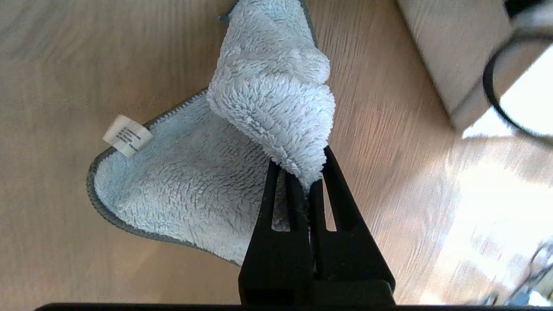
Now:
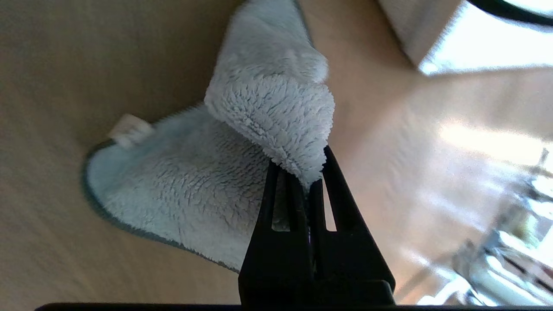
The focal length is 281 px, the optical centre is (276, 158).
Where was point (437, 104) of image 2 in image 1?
[471, 160]
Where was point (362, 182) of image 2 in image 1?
[401, 217]
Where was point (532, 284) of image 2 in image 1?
out of view
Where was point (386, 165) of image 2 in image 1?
[422, 206]
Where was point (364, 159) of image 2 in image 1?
[405, 198]
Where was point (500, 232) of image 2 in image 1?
[529, 290]
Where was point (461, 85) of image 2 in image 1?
[494, 146]
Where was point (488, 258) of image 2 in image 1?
out of view
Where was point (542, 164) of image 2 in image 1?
out of view
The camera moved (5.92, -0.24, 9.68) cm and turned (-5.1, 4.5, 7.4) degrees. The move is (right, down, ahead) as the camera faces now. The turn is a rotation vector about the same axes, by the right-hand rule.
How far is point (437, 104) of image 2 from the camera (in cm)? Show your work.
In image 1: (471, 160)
Lens distortion: small
Corrected for the turn = (471, 160) rotated by (5.1, -4.5, -7.4) degrees = (438, 113)
Parallax in y = 113 - 104 = 9 px, too small to triangulate
Depth ≈ 44.5 cm
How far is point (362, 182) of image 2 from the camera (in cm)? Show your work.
In image 1: (401, 217)
Lens distortion: small
Corrected for the turn = (401, 217) rotated by (5.1, -4.5, -7.4) degrees = (379, 176)
Parallax in x = 379 - 362 = 17 px
Pixels from centre = 379 - 276 = 103 px
Depth = (focal length · move right - pixels from centre · move ahead) / parallax = (281 · 5.92 - 103 · 9.68) / 17 = (1663.52 - 997.04) / 17 = 666.48 / 17 = 39.2 cm
